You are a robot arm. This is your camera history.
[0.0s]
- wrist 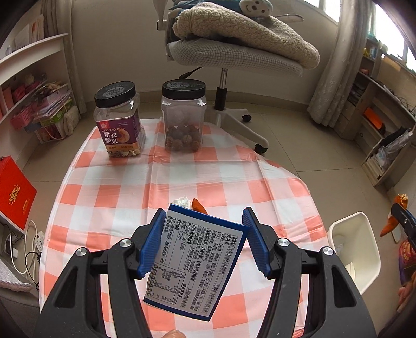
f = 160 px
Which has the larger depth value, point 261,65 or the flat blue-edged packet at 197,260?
Point 261,65

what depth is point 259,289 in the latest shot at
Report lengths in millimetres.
About 198 millimetres

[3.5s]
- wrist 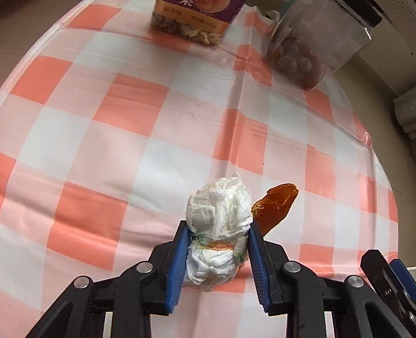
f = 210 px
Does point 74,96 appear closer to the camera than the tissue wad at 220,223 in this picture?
Nope

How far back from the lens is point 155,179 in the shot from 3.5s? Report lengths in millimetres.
About 165 millimetres

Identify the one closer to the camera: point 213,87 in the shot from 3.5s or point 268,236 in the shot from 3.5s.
Point 268,236 in the shot from 3.5s

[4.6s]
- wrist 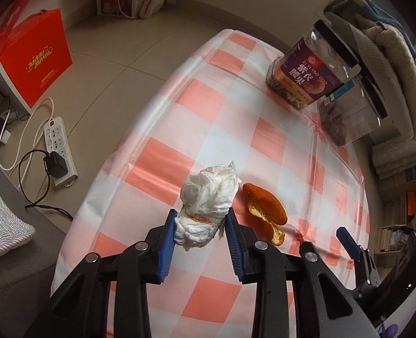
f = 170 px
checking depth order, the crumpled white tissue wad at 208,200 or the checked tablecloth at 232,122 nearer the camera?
The crumpled white tissue wad

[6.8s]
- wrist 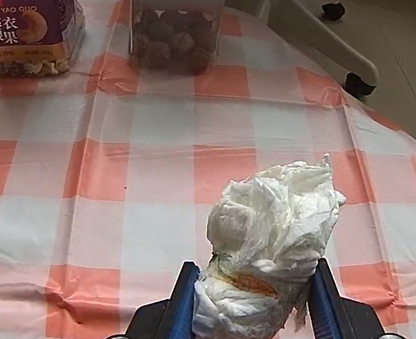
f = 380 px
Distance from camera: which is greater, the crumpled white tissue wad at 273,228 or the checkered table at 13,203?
The checkered table

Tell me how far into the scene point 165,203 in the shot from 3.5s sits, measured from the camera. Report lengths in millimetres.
About 161 millimetres

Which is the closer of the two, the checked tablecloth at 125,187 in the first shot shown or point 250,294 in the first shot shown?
Point 250,294 in the first shot shown

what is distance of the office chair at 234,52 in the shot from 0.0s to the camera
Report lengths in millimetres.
About 321 millimetres

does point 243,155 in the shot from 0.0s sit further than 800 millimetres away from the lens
Nope

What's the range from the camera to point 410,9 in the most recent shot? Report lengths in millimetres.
About 1103 millimetres

